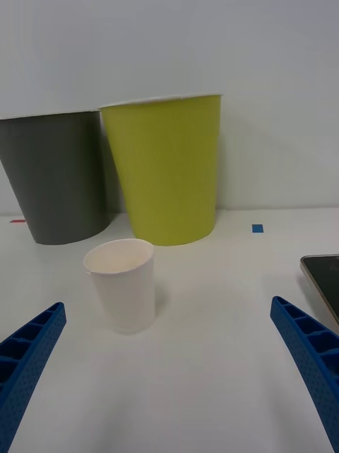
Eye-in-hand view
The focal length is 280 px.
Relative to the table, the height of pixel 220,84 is 24.9 cm.
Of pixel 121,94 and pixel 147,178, pixel 147,178 is lower.
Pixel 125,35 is 35.0 cm above the table.
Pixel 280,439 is 0.0 cm above the table.
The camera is 20.9 cm above the table.
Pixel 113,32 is 35.7 cm above the table.
